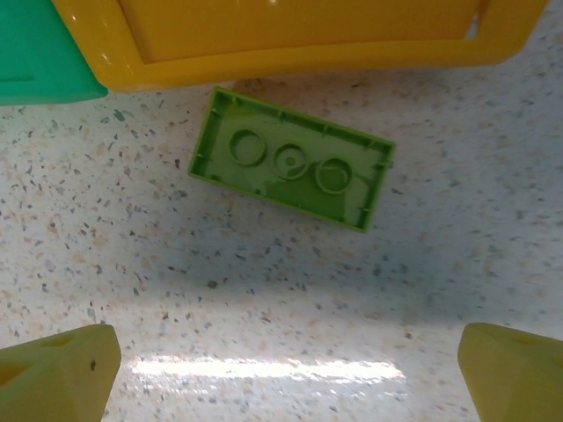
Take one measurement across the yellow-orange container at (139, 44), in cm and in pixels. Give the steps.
True size ≈ 11.6 cm
Edges: (79, 45), (522, 45)
Size in pixels = 522 − 79 = 443 px
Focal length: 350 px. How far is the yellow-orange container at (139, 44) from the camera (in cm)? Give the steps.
Distance from the camera = focal length × true size / size in pixels = 350 × 11.6 / 443 = 9.2 cm
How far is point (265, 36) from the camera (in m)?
0.09
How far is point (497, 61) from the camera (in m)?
0.10
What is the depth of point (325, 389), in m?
0.13
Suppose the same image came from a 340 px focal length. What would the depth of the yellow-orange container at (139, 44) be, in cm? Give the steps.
Distance from the camera = focal length × true size / size in pixels = 340 × 11.6 / 443 = 8.9 cm
